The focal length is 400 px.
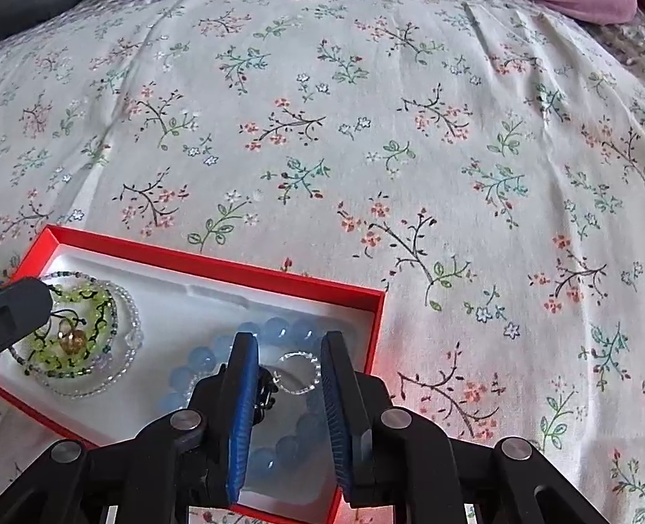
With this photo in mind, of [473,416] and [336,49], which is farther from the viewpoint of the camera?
[336,49]

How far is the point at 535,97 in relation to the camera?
10.39 inches

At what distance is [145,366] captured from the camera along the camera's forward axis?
0.155 m

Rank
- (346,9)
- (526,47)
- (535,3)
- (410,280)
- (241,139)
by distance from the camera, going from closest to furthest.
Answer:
(410,280) < (241,139) < (526,47) < (346,9) < (535,3)

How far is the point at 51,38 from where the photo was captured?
367mm

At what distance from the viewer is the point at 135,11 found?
36.2 cm

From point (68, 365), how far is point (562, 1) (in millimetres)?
656

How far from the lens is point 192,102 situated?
0.281 m

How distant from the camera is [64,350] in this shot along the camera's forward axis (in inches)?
6.00

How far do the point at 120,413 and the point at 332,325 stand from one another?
3.83 inches

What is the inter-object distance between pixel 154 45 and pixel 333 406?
35.3 cm

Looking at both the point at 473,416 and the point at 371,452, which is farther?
the point at 473,416

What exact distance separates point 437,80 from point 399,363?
0.216 meters

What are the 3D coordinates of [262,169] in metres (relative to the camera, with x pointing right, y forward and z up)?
(-0.039, 0.251, 0.060)

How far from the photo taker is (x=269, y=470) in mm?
128

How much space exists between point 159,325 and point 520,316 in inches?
7.13

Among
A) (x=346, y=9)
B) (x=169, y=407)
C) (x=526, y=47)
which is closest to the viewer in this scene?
(x=169, y=407)

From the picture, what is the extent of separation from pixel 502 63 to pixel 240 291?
280 mm

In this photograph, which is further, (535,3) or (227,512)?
(535,3)

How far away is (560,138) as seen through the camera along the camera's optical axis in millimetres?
257

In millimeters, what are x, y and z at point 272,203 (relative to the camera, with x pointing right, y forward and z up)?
(-30, 236, 35)

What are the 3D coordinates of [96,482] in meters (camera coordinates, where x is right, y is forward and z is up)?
(-0.044, 0.061, -0.045)

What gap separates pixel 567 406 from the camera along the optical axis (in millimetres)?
163
